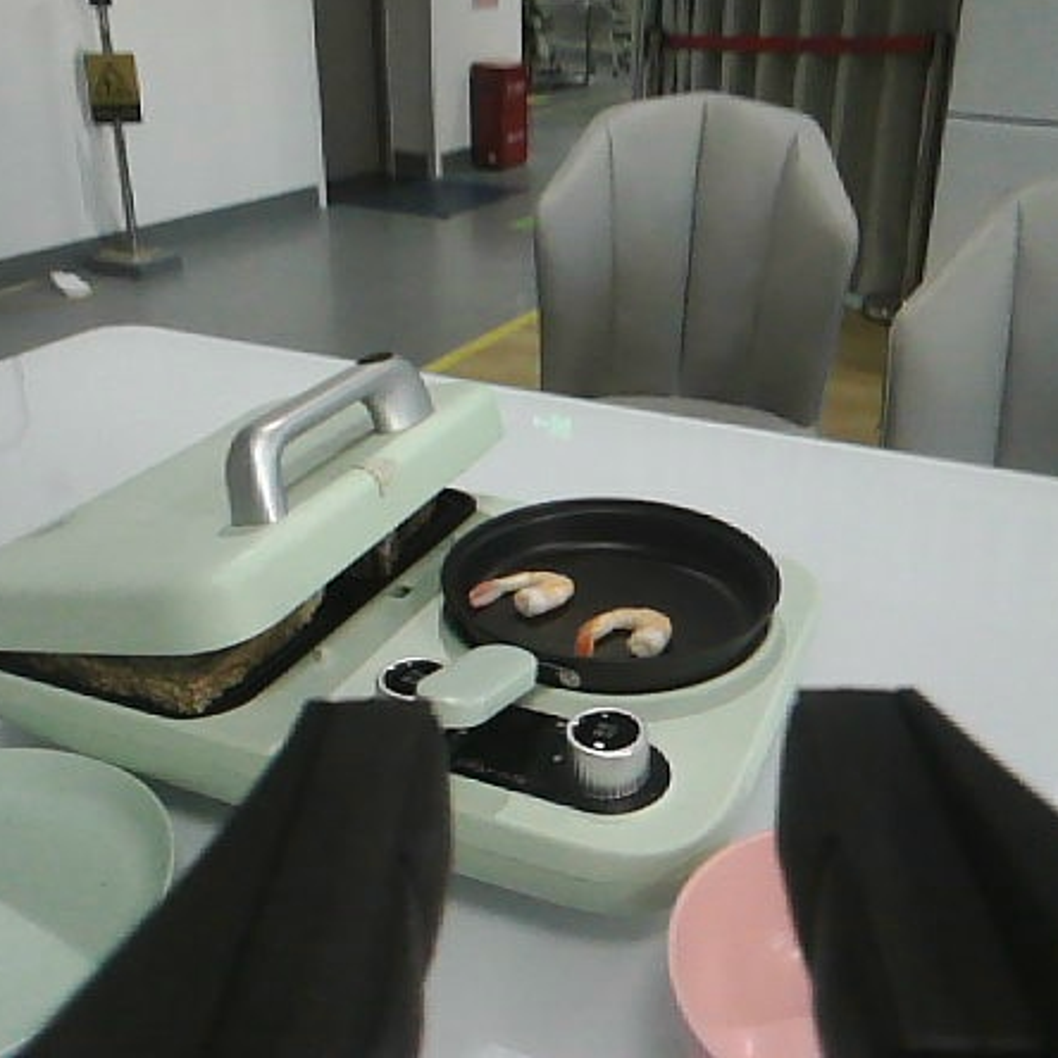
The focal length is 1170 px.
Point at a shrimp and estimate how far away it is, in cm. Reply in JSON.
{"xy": [649, 627], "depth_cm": 54.0}
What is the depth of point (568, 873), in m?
0.42
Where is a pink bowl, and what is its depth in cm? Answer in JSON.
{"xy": [739, 973], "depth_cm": 40.2}
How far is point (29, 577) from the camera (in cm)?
49.8
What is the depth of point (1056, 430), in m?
1.30
